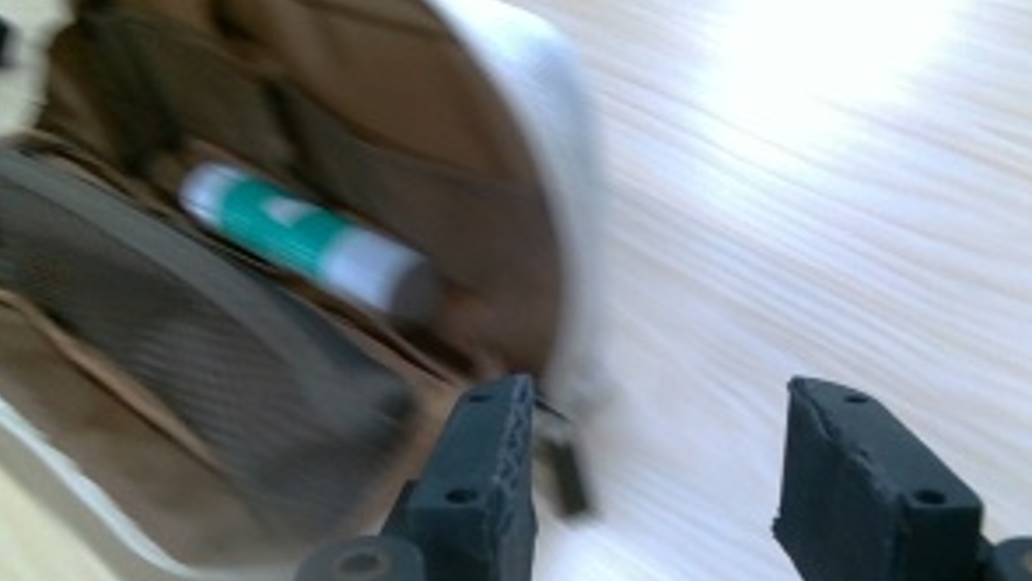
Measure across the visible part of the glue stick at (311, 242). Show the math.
Physical size ≈ 1.9 cm
Opposite edges: (299, 270), (325, 213)
Apparent size = √((325 - 299)² + (270 - 213)²) = 63 px
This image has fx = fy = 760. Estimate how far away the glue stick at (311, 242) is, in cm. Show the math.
Distance from the camera = focal length × physical size / apparent size = 760 × 1.9 / 63 = 22.9 cm
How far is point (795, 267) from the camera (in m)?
0.254
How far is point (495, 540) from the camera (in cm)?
7.4
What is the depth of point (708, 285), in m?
0.252
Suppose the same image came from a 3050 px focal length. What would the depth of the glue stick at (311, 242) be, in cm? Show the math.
Distance from the camera = focal length × physical size / apparent size = 3050 × 1.9 / 63 = 92.0 cm
